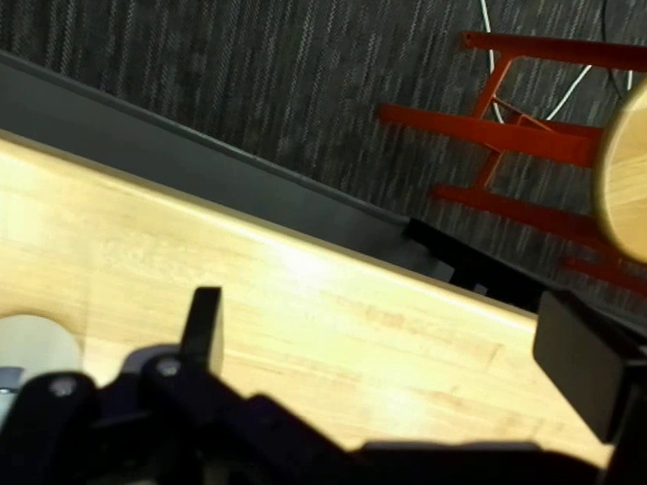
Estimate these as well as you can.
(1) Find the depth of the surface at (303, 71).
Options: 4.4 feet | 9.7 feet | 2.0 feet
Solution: 4.4 feet
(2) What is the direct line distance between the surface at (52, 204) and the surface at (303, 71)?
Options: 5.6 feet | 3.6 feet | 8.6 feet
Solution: 3.6 feet
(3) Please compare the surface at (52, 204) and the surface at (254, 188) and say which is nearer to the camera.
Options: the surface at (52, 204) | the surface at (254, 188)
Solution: the surface at (52, 204)
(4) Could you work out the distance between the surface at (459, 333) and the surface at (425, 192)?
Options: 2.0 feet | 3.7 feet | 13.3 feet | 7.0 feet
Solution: 3.7 feet
